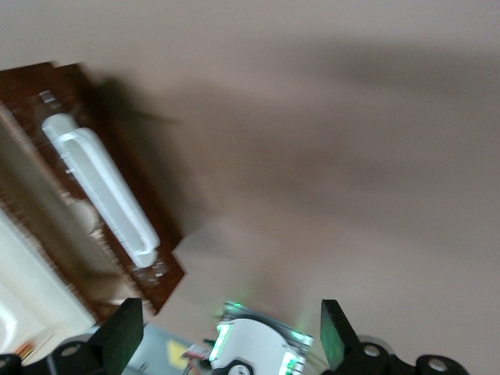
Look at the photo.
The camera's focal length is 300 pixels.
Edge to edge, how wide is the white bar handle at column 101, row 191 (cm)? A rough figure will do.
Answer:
4 cm
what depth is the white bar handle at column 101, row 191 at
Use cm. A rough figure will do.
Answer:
35 cm
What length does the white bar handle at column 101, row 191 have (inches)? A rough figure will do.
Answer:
9 in
